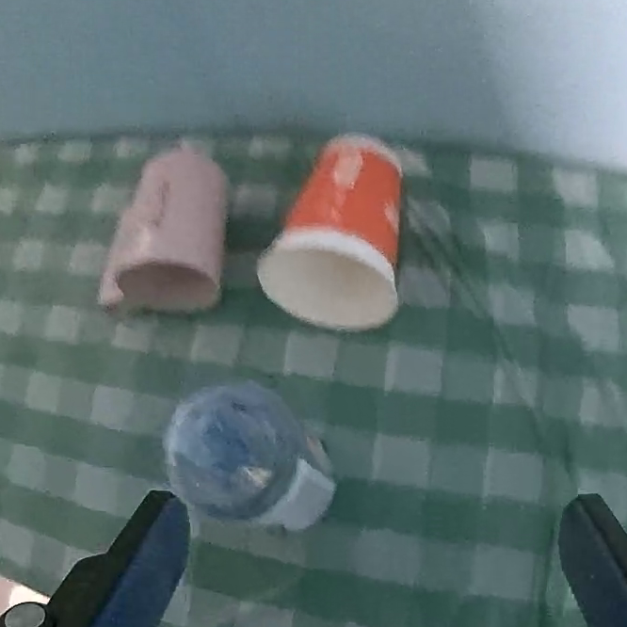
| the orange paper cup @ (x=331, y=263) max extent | 12.9 cm |
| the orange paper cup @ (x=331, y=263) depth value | 34.8 cm |
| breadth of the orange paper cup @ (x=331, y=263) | 7.1 cm |
